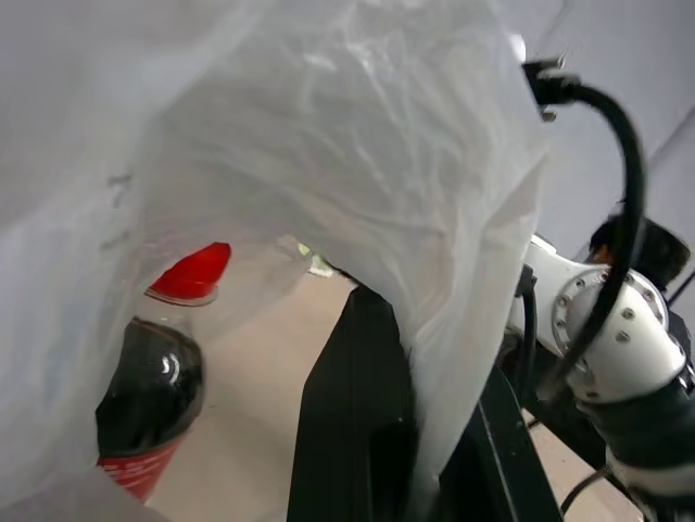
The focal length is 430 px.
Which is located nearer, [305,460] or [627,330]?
[305,460]

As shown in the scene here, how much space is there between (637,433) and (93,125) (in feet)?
0.85

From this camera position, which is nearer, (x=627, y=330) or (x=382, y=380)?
(x=382, y=380)

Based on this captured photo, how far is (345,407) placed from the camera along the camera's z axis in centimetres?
5.7

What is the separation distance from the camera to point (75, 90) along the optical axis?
87 mm

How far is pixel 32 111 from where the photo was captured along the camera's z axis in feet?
0.28

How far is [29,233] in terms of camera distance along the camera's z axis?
0.271 feet

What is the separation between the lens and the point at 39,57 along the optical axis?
0.276ft

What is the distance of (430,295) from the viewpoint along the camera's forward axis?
0.218 ft

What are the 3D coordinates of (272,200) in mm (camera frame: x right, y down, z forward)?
(-16, -13, 90)

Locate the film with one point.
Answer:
(325, 163)

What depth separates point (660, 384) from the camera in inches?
8.19

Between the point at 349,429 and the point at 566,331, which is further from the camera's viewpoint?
the point at 566,331

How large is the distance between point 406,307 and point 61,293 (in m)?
0.07

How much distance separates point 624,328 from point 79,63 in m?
0.23

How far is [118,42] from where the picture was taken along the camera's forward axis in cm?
8.8

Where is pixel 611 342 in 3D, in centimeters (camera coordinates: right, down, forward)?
(12.9, 3.9, 20.8)
